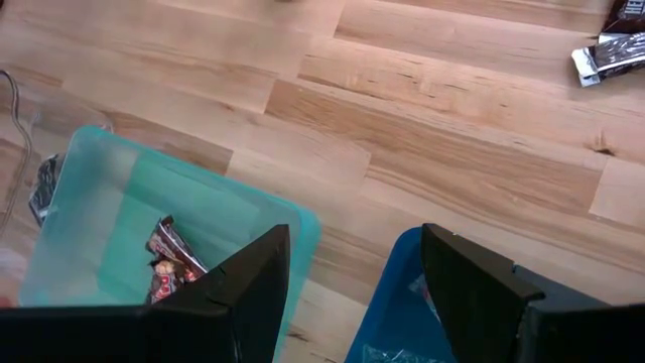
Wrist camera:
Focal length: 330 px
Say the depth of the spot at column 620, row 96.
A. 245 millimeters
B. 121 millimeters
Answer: A
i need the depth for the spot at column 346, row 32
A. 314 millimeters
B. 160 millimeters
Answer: A
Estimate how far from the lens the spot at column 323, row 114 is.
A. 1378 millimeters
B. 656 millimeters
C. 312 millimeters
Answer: C
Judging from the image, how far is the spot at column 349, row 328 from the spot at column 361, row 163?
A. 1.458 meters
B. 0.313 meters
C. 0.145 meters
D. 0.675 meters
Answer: C
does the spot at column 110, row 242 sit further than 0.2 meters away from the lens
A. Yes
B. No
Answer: A
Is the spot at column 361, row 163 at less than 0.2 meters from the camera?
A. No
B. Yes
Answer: A
